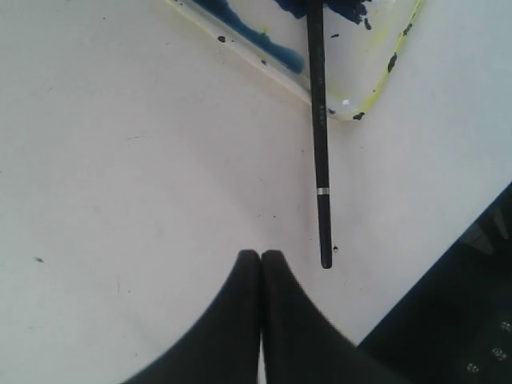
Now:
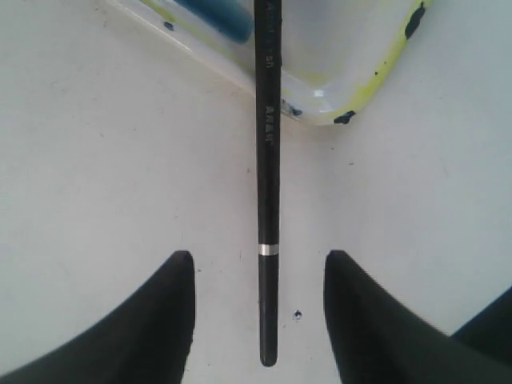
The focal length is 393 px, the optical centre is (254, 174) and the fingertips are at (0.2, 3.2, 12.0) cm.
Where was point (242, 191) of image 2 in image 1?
[299, 163]
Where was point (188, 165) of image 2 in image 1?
[267, 146]
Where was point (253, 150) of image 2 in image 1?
[309, 133]
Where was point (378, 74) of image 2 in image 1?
[375, 91]
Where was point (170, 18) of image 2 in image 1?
[263, 58]
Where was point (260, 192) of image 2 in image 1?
[317, 156]
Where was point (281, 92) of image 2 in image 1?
[325, 98]
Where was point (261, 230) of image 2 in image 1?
[317, 179]
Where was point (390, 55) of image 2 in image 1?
[380, 80]
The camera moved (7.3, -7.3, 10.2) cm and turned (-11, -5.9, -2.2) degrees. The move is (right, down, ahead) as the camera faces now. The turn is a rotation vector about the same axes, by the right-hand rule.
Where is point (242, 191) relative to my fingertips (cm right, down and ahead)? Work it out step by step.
Same point in image 1: (299, 163)
Lens distortion: small
With the camera's turn undone = (299, 163) rotated by (11, 5.9, 2.2) degrees = (344, 88)
Shift in y = 88 - 191 = -103 px
Pixels from centre = 88 - 174 = -86 px
Depth = (focal length * move down - pixels from centre * move ahead) / shift = (393 * (-7.3) - (-86) * 10.2) / (-103) = (-2868.9 - (-877.2)) / (-103) = -1991.7 / (-103) = 19.3 cm
Right of the camera = (x - centre x) * depth / focal length = (242 - 254) * 19.3 / 393 = -0.6 cm
Down from the camera = (y - centre y) * depth / focal length = (191 - 174) * 19.3 / 393 = 0.8 cm
From the fingertips = (right, down, depth) - fingertips = (-0.6, 0.8, 19.3) - (0.2, 3.2, 12.0) = (-0.8, -2.4, 7.3) cm
Is that point where the fingertips would close? no
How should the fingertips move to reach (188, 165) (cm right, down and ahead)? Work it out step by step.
Same point in image 1: (267, 146)
Lens distortion: small
With the camera's turn undone = (267, 146) rotated by (11, 5.9, 2.2) degrees = (312, 69)
Shift in x = 312 - 188 = 124 px
Pixels from centre = 312 - 254 = 58 px
Depth = (focal length * move right - pixels from centre * move ahead) / shift = (393 * 7.3 - 58 * 10.2) / 124 = (2868.9 - 591.6) / 124 = 2277.3 / 124 = 18.4 cm
Right of the camera = (x - centre x) * depth / focal length = (188 - 254) * 18.4 / 393 = -3.1 cm
Down from the camera = (y - centre y) * depth / focal length = (165 - 174) * 18.4 / 393 = -0.4 cm
From the fingertips = (right, down, depth) - fingertips = (-3.1, -0.4, 18.4) - (0.2, 3.2, 12.0) = (-3.3, -3.6, 6.4) cm
Is that point where the fingertips would close? no
